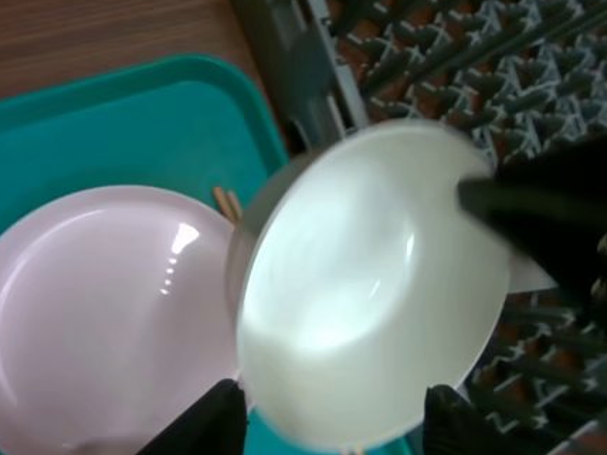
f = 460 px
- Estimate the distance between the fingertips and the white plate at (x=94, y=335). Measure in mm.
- About 256mm.
